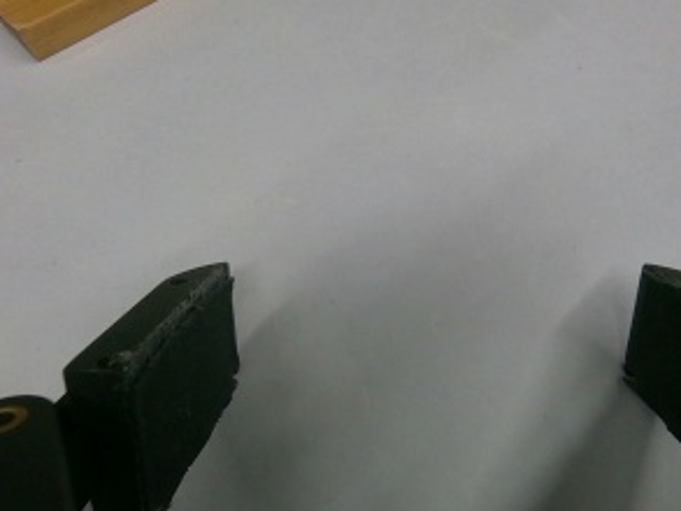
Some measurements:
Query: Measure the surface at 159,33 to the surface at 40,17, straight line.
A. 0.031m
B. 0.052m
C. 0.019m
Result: A.
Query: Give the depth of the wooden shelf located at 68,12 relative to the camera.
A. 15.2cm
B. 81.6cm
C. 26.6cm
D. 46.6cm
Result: A.
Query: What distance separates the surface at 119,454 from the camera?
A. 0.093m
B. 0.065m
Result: B.
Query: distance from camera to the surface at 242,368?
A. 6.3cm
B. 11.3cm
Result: B.
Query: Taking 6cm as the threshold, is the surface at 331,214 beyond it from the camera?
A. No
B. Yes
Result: B.
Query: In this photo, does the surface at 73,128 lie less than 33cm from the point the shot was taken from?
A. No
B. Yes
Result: B.
